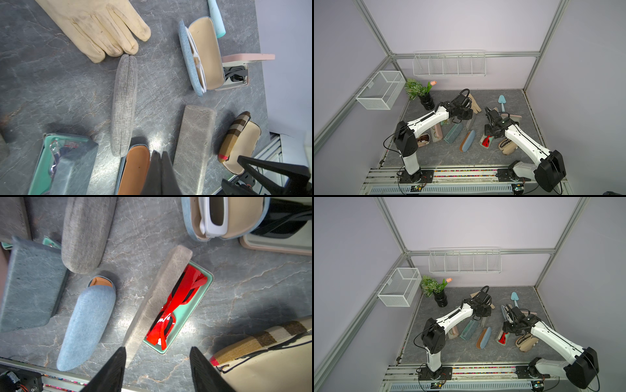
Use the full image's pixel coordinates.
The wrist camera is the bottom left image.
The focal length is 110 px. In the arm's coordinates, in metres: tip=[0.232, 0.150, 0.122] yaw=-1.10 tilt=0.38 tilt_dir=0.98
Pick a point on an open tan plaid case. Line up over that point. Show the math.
Open tan plaid case: at (253, 341)
Where the gripper would land: (168, 312)
Error right in the picture: about 0.116 m
Error up in the picture: about -0.016 m
Picture right, in the arm's axes = (cos(yaw), sin(yaw)) = (cos(-1.10), sin(-1.10)) = (0.454, -0.891)
Picture up, in the arm's axes = (-sin(yaw), cos(yaw)) = (0.891, 0.454)
Move = error right * picture right + error up * picture up = 0.116 * (0.454, -0.891) + (-0.016) * (0.891, 0.454) = (0.038, -0.111) m
Target = tip + move = (0.232, 0.150) + (0.038, -0.111) = (0.270, 0.039) m
Length of the move = sqrt(0.038^2 + (-0.111)^2) = 0.117 m
Lined up before the move (within 0.02 m)? 0.117 >= 0.02, so no
